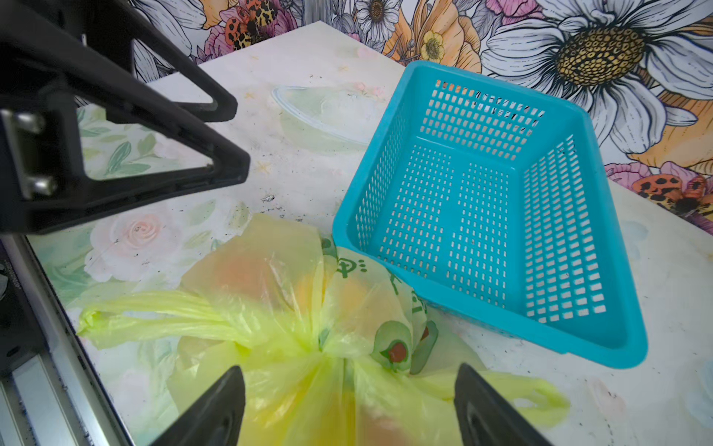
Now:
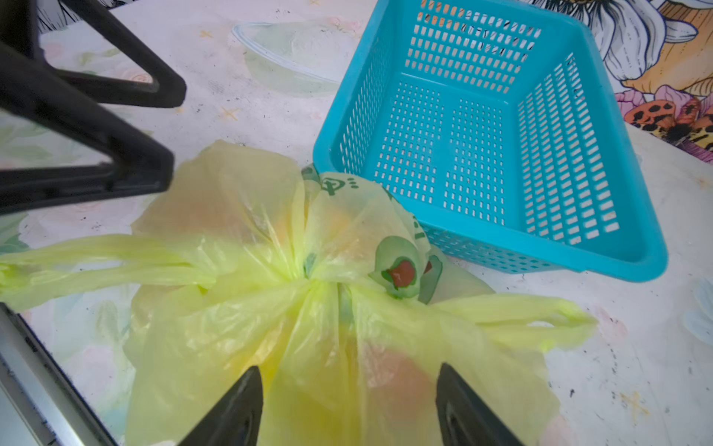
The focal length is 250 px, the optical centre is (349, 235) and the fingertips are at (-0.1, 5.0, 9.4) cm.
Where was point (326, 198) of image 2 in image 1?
[340, 280]
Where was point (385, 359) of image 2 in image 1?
[377, 426]
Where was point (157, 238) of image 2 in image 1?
[206, 299]
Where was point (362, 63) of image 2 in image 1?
[383, 137]
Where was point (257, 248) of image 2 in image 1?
[284, 319]
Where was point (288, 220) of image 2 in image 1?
[309, 295]
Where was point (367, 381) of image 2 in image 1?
[359, 442]
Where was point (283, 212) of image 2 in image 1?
[305, 286]
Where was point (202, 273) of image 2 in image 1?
[238, 333]
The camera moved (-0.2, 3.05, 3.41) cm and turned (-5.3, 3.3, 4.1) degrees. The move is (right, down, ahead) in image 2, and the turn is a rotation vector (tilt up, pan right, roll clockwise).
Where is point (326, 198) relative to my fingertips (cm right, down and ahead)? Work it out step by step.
Match in image 1: (340, 280)
Lens distortion: small, but non-square pixels can throw off triangulation
Depth: about 12.8 cm
Right of the camera = (x - centre x) * depth / focal length = (326 - 349) * 12.8 / 250 = -1.2 cm
Down from the camera = (y - centre y) * depth / focal length = (198 - 235) * 12.8 / 250 = -1.9 cm
From the fingertips = (right, down, depth) - fingertips = (-1.2, -1.9, 12.8) - (-0.1, 5.0, 9.4) = (-1.1, -6.9, 3.4) cm
Is that point where the fingertips would close? no
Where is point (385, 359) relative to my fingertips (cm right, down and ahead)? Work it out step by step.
Match in image 1: (377, 426)
Lens distortion: small, but non-square pixels can throw off triangulation
Depth: about 9.9 cm
Right of the camera: about 1.4 cm
Down from the camera: about 4.6 cm
From the fingertips = (right, down, depth) - fingertips = (1.4, 4.6, 9.9) - (-0.1, 5.0, 9.4) = (1.5, -0.4, 0.5) cm
Is that point where the fingertips would close? maybe
